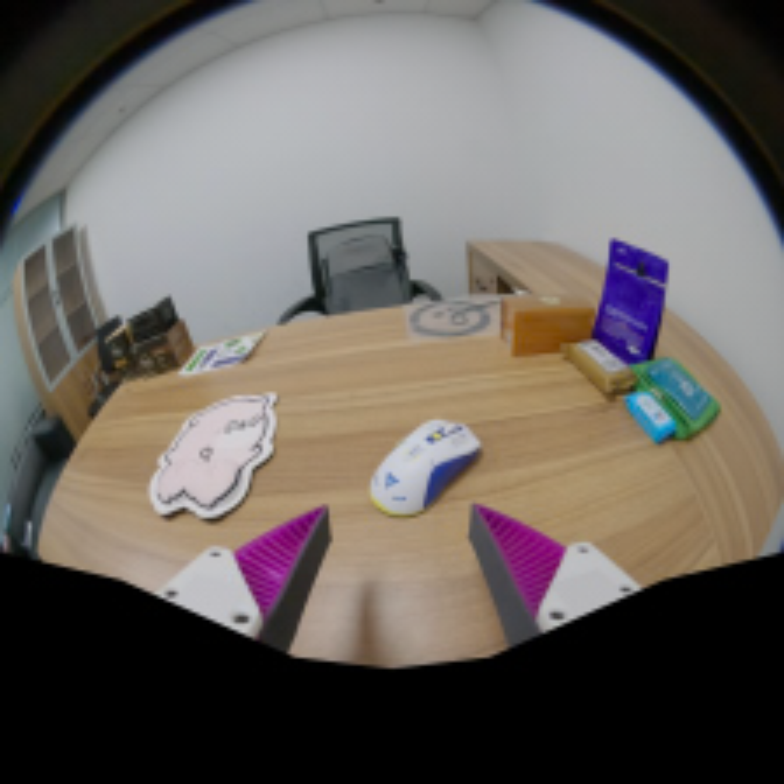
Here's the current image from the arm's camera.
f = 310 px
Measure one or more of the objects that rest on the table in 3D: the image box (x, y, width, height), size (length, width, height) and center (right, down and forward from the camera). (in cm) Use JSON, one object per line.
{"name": "white computer mouse", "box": [371, 420, 109, 94], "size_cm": [11.2, 5.2, 3.6], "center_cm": [3.2, 7.1, 28.2]}

